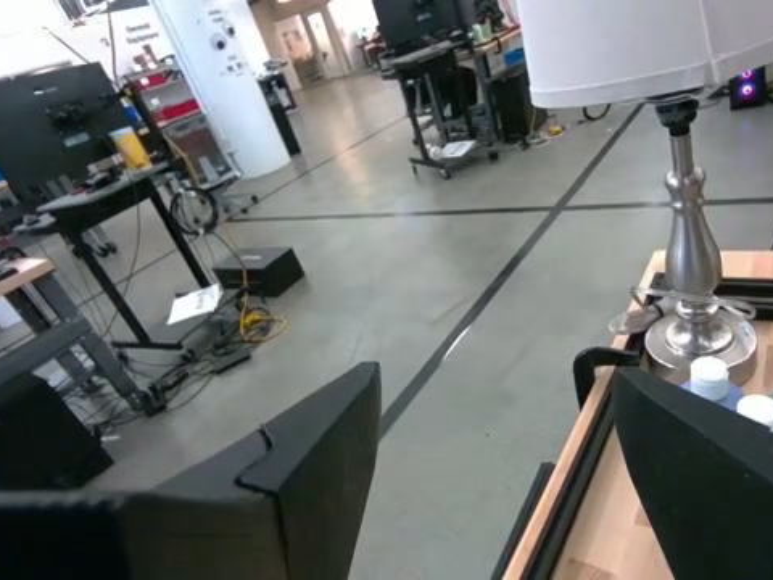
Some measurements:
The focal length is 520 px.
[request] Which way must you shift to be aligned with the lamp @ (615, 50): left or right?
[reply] right
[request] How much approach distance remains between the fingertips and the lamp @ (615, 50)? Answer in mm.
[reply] 338
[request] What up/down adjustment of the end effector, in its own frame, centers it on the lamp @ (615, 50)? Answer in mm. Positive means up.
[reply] 96
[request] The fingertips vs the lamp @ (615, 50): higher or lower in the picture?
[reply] lower
